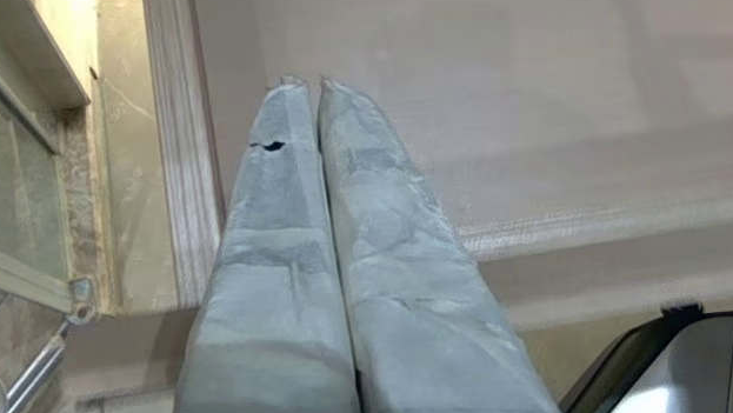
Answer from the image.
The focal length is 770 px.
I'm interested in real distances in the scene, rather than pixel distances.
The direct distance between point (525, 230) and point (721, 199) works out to 102 mm.
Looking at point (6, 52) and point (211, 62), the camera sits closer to point (211, 62).
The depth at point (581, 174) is 391 mm.
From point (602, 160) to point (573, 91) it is 38 mm.
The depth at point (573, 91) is 400 mm.
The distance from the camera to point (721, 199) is 401 mm.
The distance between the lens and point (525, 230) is 380 mm.
